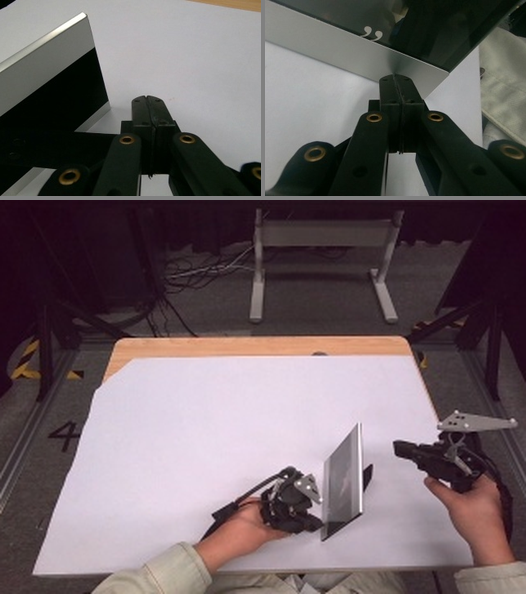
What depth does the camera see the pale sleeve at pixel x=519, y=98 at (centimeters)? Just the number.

16.1

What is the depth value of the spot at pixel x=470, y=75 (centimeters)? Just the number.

13.5

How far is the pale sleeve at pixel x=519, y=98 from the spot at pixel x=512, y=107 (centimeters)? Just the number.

1.2

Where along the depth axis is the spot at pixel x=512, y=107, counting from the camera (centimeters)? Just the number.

15.7

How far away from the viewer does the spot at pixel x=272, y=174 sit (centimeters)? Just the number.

8.2

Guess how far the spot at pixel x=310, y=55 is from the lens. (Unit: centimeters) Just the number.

10.3

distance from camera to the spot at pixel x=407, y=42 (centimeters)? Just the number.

8.1

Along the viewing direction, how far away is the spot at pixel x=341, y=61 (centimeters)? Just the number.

9.9

